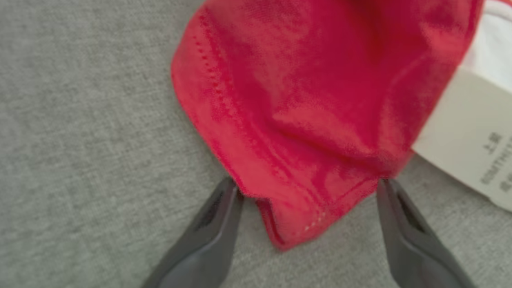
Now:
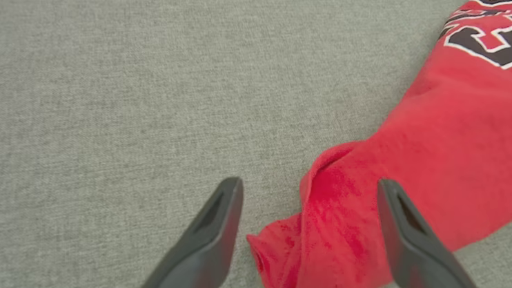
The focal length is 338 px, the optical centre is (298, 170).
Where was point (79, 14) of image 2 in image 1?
out of view
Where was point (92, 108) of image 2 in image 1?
out of view
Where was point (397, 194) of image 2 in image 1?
on the gripper
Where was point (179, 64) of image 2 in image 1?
out of view
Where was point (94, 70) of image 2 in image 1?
out of view
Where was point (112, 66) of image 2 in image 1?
out of view
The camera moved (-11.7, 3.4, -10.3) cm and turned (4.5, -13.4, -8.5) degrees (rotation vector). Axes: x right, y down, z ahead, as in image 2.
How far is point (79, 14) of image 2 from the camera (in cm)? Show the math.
Same point in image 1: out of view, so can't triangulate
Depth ~ 19.8 cm
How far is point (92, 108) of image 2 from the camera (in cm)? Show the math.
Same point in image 1: out of view, so can't triangulate
Depth ~ 16.4 cm
